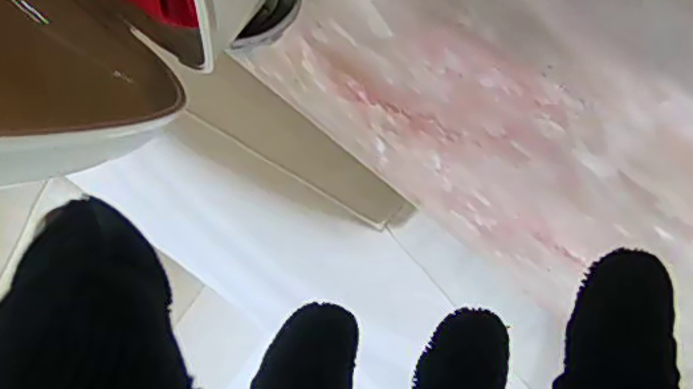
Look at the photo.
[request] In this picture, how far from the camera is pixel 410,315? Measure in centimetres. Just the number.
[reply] 52.7
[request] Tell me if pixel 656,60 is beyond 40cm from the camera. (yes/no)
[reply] No
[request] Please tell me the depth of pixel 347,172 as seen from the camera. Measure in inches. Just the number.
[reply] 19.8
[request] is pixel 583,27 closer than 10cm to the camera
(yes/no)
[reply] No
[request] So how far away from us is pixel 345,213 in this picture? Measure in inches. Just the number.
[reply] 19.8
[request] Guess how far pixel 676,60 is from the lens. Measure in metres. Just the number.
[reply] 0.206
